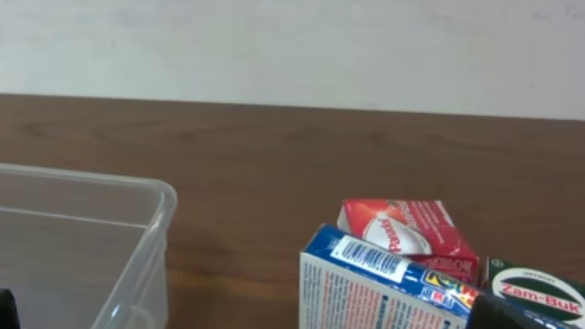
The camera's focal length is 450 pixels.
1. Is the surface at 77,294 farther from the camera than the surface at 183,159, or is it the other way around? Answer in a sentence.
The surface at 183,159 is more distant.
2. Which one is closer to the lens, the surface at 417,18 or the surface at 222,307, in this image? Tell me briefly.
The surface at 222,307, it seems.
3. How far does the surface at 584,154 lie from the point of view of this shot (cm)? Tell me briefly.
55 centimetres, roughly.
4. how about the surface at 357,133, is it farther than 100 centimetres from the camera
Return a boolean.
false
5. Find the depth of the surface at 31,275. [cm] Tell me briefly.
About 30 centimetres from the camera.
